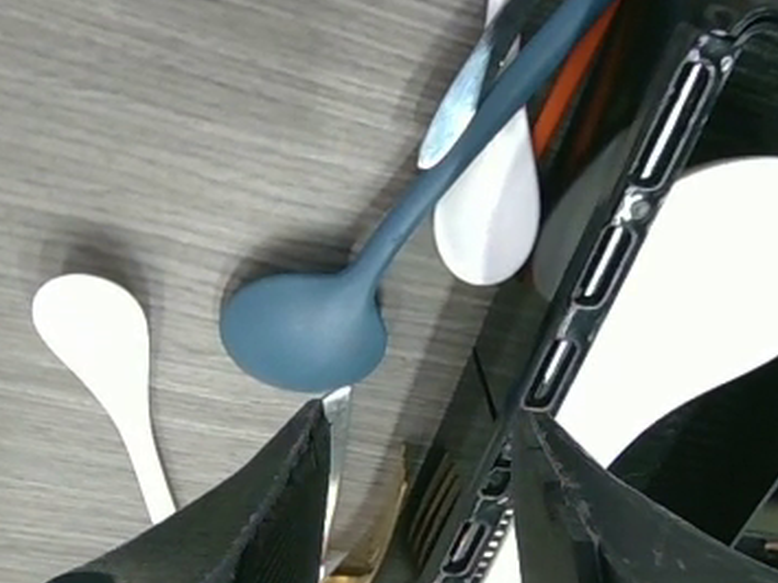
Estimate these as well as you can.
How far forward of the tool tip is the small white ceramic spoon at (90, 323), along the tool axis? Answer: around 5.0 cm
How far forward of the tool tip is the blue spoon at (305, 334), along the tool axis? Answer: around 5.2 cm
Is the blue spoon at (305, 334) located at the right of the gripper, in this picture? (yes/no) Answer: no
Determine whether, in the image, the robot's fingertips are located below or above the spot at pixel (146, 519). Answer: above
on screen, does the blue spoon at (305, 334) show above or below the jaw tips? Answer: above
